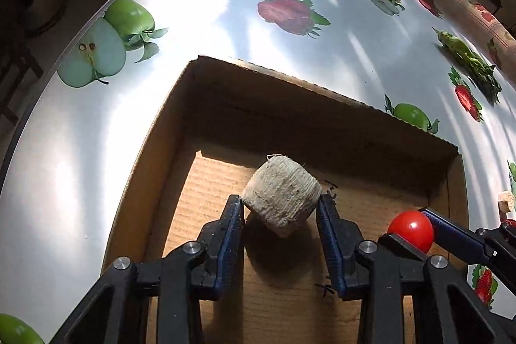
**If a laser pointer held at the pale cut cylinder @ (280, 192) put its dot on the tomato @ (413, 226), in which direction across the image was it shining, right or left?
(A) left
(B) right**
B

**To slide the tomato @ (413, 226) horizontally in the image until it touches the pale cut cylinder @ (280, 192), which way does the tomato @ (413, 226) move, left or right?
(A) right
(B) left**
B

